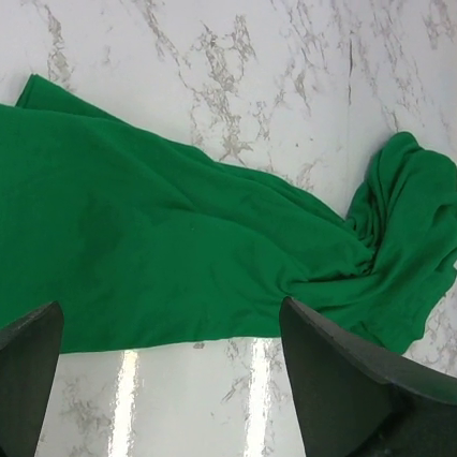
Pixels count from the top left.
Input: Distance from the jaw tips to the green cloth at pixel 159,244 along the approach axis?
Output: Something like 15.8 cm.
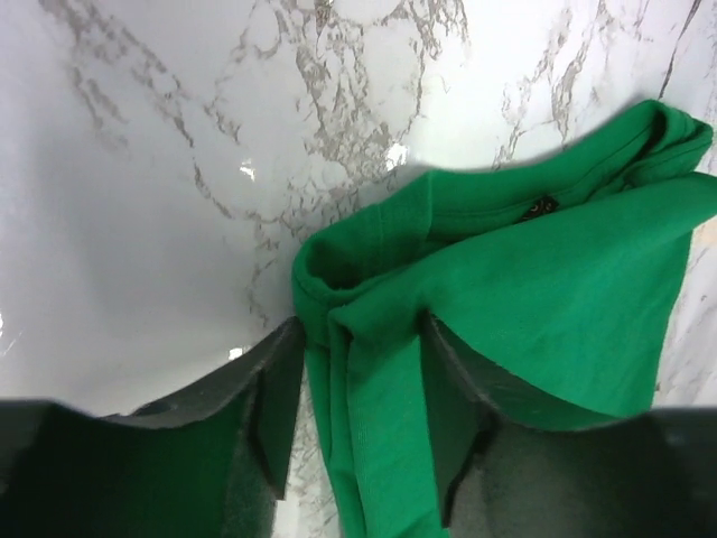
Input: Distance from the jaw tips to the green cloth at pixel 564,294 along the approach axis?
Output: Something like 2.2 cm.
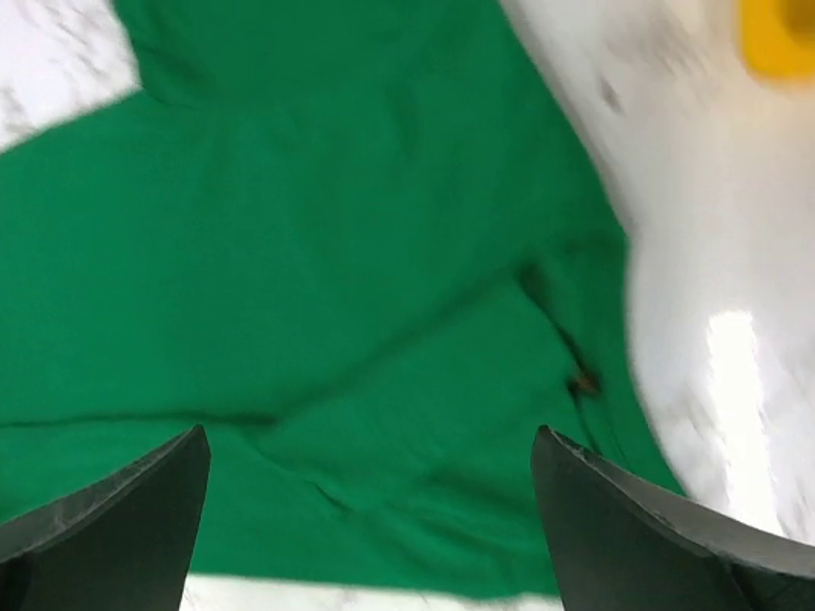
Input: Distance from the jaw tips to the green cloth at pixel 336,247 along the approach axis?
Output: Something like 17.3 cm.
